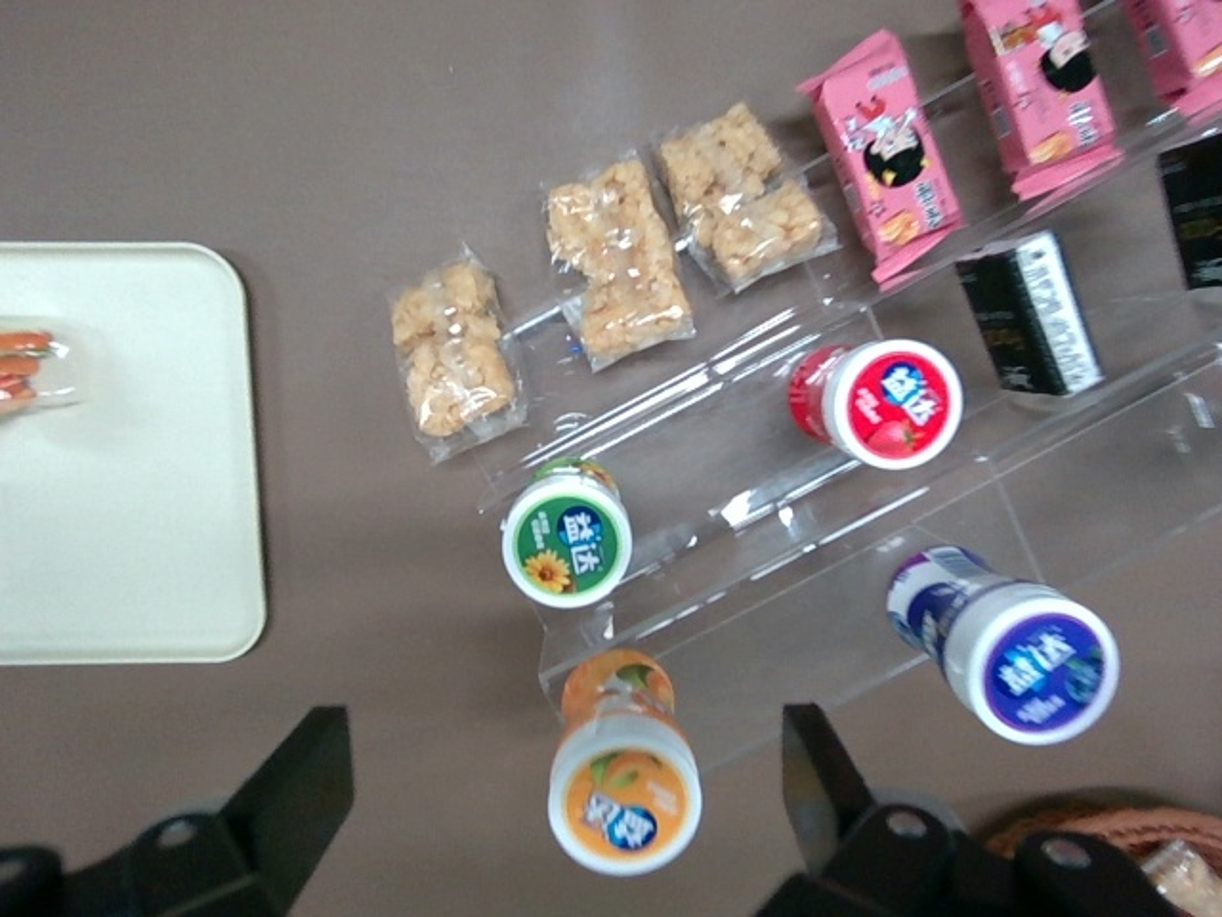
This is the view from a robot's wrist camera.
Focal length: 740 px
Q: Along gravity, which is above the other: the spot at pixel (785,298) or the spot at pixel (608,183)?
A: the spot at pixel (608,183)
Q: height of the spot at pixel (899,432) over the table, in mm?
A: 170 mm
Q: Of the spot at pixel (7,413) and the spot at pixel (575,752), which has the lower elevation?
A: the spot at pixel (7,413)
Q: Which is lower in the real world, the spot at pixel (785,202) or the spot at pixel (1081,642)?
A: the spot at pixel (785,202)
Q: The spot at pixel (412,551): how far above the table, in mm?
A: 0 mm
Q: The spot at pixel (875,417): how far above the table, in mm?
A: 170 mm
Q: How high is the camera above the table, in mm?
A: 475 mm
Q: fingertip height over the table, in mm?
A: 328 mm
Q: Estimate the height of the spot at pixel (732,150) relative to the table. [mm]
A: 35 mm
